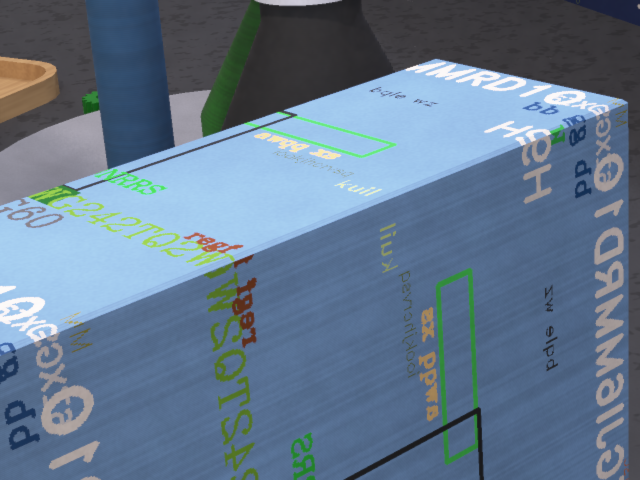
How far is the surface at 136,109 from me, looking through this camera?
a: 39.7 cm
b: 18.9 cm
a
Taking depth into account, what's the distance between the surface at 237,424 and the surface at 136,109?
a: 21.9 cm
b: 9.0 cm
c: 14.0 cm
c
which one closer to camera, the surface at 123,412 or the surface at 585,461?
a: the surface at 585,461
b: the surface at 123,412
b
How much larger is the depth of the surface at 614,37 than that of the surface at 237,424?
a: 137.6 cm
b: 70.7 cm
b
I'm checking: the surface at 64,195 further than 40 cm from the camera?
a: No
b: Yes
a
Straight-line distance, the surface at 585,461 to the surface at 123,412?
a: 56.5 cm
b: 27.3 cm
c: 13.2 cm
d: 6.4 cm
c
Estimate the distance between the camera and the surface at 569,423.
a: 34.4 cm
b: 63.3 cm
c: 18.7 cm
a
